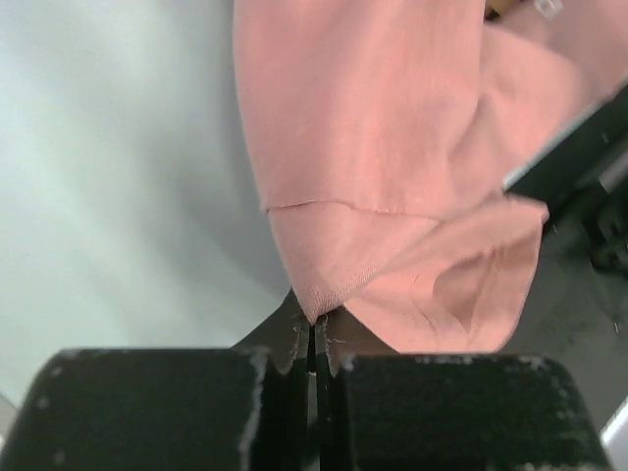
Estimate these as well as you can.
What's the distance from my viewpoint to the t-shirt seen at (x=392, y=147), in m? 0.193 m
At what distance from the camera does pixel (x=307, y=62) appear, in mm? 180 mm
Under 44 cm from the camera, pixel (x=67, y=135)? yes
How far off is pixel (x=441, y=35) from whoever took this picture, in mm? 207 mm
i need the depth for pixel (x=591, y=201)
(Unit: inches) 10.4 in
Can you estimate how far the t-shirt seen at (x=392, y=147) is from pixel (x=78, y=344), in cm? 17.9 cm
